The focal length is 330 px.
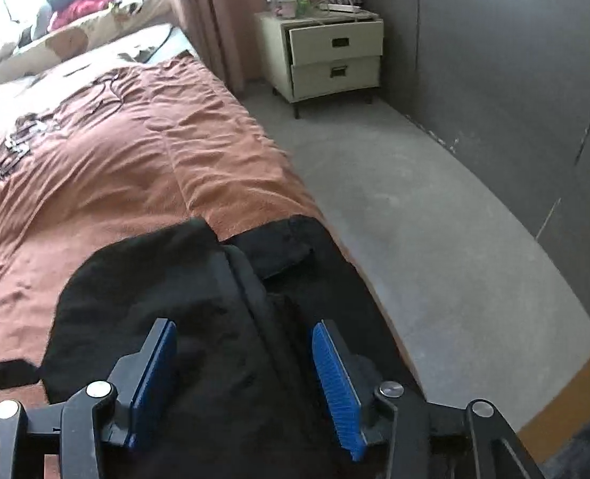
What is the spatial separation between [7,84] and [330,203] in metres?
1.47

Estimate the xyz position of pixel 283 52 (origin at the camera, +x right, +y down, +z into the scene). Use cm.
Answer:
(-2.2, -74.7, 124.0)

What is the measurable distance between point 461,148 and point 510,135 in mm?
263

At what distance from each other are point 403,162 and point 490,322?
654 mm

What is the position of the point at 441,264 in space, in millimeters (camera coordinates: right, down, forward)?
(404, 65, 890)

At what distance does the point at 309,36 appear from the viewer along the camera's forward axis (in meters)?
1.17

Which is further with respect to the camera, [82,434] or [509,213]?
[509,213]

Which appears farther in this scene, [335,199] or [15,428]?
[335,199]

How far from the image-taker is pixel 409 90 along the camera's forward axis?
1.32 metres

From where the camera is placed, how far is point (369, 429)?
7.2 centimetres

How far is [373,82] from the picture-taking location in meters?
1.41

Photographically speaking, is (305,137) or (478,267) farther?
(305,137)

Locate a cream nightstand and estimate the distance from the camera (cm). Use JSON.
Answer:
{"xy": [328, 50], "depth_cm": 123.5}

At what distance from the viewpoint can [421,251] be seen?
0.93 metres

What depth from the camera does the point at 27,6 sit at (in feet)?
4.17

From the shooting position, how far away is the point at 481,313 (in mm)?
778

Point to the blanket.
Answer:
(115, 162)

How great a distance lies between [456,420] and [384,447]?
2.2 centimetres

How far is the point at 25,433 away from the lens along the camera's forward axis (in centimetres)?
5.2
